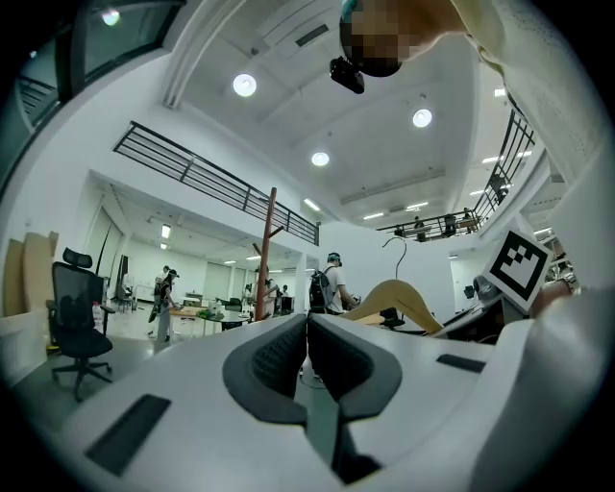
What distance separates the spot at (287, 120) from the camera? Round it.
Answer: The depth is 3.6 m.
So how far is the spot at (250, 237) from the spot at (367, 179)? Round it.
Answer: ~5.1 m
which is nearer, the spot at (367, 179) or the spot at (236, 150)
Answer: Pretty sure it's the spot at (236, 150).
